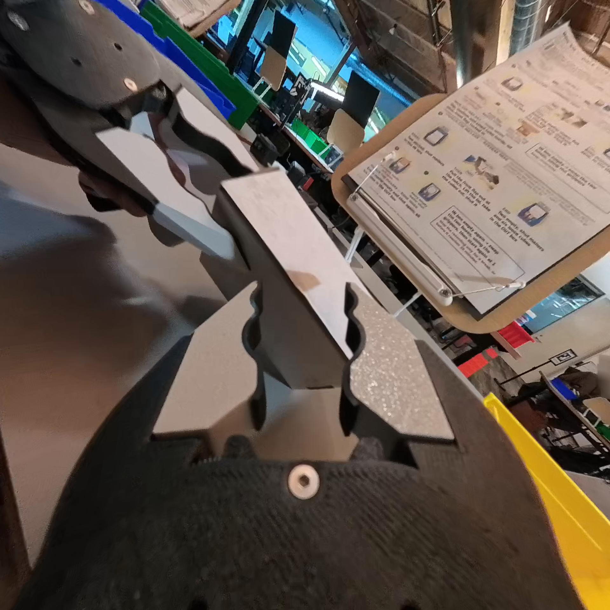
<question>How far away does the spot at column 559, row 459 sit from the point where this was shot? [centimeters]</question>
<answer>340.9 cm</answer>
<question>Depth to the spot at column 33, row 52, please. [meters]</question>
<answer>0.118 m</answer>
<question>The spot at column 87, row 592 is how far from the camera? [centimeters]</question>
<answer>3.8 cm</answer>
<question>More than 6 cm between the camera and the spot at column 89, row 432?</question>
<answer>yes</answer>
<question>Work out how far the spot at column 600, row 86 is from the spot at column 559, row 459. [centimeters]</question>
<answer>484.6 cm</answer>
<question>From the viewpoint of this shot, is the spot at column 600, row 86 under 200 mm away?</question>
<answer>no</answer>
